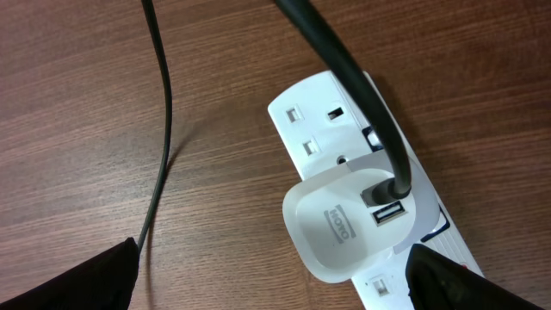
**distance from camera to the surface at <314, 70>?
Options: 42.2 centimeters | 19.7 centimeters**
19.7 centimeters

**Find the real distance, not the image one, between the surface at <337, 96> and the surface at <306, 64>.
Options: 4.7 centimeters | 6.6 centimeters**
4.7 centimeters

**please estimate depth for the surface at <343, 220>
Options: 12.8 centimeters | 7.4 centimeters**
12.8 centimeters

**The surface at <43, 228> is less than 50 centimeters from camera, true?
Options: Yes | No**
Yes

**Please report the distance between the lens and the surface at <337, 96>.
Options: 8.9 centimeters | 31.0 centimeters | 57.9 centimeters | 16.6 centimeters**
16.6 centimeters

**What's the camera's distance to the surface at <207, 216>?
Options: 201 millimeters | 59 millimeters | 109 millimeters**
201 millimeters

